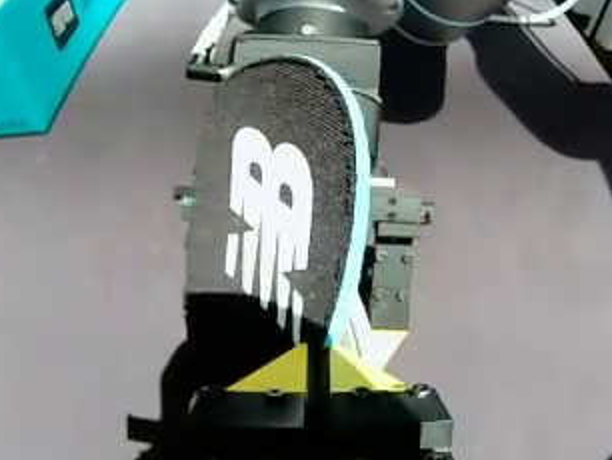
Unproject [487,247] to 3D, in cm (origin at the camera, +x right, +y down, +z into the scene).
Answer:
(13.5, 1.5, 29.8)

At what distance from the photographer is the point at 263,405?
0.280ft

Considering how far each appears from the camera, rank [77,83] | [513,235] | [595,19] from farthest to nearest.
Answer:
[595,19] → [77,83] → [513,235]

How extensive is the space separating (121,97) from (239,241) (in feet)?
1.064

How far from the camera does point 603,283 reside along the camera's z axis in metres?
0.277

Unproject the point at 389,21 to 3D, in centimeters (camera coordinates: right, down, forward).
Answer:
(4.4, -11.1, 20.3)

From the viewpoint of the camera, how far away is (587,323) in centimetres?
26.2

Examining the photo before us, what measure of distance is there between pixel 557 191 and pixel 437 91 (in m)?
0.152

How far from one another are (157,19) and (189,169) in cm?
26.1

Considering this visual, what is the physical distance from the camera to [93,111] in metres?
0.375

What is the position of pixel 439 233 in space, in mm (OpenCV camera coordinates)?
(99, 3, 305)

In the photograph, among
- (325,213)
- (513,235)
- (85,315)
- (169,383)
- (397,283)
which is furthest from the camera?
(513,235)

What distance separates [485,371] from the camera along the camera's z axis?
25.1 centimetres

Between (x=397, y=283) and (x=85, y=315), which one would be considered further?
(x=85, y=315)

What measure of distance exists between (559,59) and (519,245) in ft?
0.957

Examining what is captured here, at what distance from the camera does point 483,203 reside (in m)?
0.318

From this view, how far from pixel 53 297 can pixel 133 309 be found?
70 millimetres

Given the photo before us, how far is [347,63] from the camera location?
0.181 metres

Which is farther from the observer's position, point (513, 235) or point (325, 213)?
point (513, 235)

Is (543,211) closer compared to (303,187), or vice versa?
(303,187)

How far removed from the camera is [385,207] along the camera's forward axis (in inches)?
7.94

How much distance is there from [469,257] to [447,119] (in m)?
0.142

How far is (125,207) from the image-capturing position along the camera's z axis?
0.318 m
